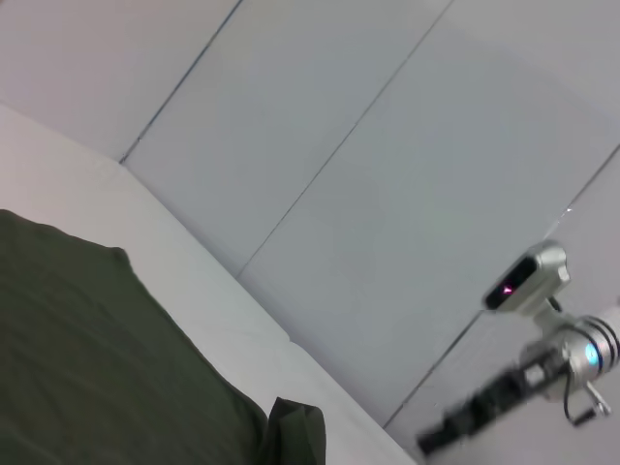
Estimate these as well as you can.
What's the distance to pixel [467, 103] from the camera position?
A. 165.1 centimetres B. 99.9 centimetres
B
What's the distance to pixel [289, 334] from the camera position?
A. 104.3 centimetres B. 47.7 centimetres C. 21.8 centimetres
A
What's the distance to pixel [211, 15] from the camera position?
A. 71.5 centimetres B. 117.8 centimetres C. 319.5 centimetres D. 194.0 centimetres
B
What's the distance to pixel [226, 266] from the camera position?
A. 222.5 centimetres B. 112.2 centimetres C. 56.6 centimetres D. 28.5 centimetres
B
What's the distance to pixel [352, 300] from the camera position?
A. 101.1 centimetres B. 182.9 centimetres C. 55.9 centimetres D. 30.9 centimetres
A
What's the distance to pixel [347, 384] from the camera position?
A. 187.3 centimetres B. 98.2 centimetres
B
